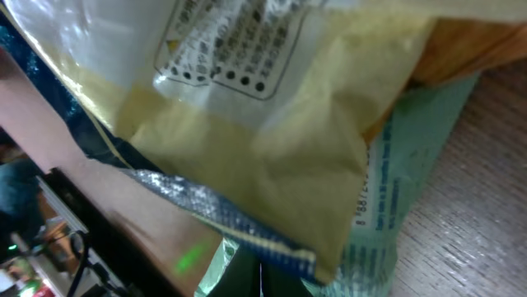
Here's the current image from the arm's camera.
To aim at the teal packet at (412, 190), where should the TCP go, across and up or down? Tell me briefly.
Approximately 4.7 centimetres to the right and 2.5 centimetres up.
